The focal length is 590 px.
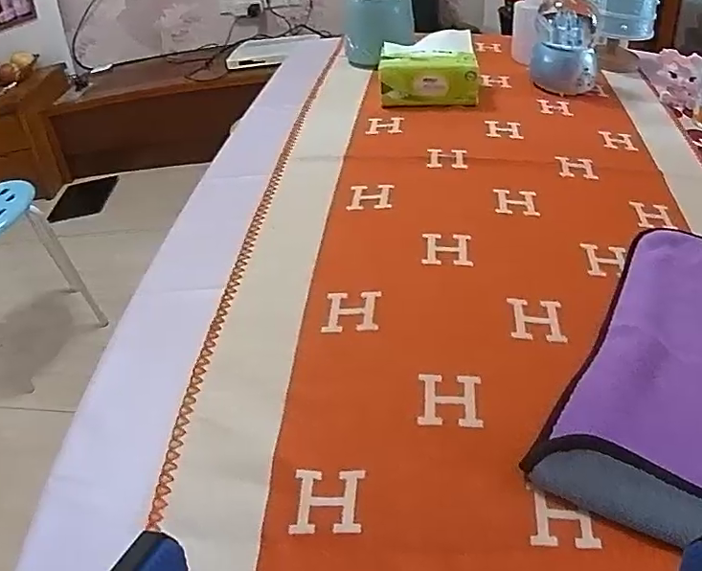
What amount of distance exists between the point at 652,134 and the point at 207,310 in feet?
2.070

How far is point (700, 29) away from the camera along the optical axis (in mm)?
1428

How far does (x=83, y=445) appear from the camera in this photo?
1.382 feet

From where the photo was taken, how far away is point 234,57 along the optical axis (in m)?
2.186

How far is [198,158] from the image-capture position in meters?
2.375

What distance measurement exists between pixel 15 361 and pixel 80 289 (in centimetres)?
31.2

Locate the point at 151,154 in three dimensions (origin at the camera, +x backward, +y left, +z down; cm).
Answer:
(-239.4, 85.8, -57.4)

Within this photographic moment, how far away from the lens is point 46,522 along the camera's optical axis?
37.0 centimetres

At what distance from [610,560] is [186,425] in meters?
0.316

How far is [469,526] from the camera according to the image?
13.52 inches

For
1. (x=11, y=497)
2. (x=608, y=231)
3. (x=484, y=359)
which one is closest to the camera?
(x=484, y=359)

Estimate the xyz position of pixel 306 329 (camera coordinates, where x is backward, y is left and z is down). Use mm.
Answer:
(-494, 37, 36)

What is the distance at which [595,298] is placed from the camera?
49.3cm

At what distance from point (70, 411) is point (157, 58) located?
1705 mm

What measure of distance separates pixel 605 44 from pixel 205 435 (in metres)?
0.937

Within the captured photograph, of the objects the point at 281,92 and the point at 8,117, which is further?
the point at 8,117

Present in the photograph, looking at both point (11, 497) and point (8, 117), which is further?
point (8, 117)

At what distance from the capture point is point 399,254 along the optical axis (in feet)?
1.834

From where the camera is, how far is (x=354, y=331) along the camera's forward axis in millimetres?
485

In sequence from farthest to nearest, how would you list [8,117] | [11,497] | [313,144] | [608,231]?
[8,117] > [11,497] > [313,144] > [608,231]

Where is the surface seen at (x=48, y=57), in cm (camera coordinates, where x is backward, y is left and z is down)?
(-240.9, 146.1, -112.7)

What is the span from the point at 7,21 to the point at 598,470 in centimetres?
304.1

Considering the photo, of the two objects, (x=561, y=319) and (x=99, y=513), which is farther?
(x=561, y=319)
